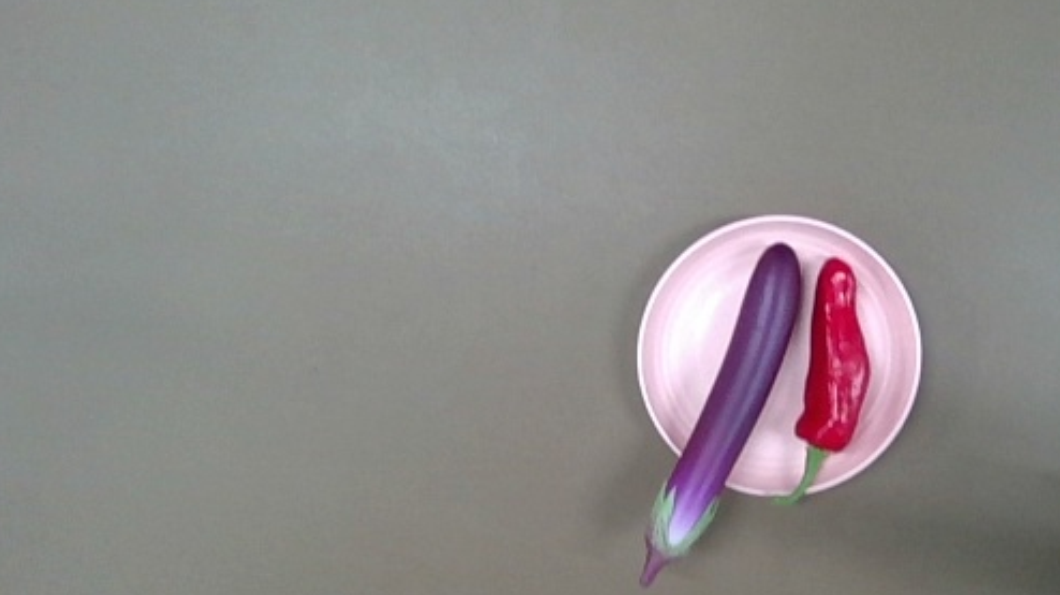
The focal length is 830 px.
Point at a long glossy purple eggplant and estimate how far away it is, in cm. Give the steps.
Location: (685, 505)
Opposite edges: (660, 569), (794, 255)
Apparent size = √((794 − 660)² + (569 − 255)²) = 341 px
Actual size ≈ 22.9 cm
Distance from the camera = focal length × actual size ÷ apparent size = 830 × 22.9 ÷ 341 = 55.7 cm
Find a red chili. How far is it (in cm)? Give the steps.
Location: (840, 359)
Opposite edges: (821, 466), (853, 271)
Apparent size = √((853 − 821)² + (466 − 271)²) = 198 px
Actual size ≈ 13.9 cm
Distance from the camera = focal length × actual size ÷ apparent size = 830 × 13.9 ÷ 198 = 58.3 cm
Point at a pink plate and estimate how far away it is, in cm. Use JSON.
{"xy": [696, 301], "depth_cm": 60.0}
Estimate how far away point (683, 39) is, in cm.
59.2
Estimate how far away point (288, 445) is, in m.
0.644
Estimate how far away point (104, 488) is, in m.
0.658
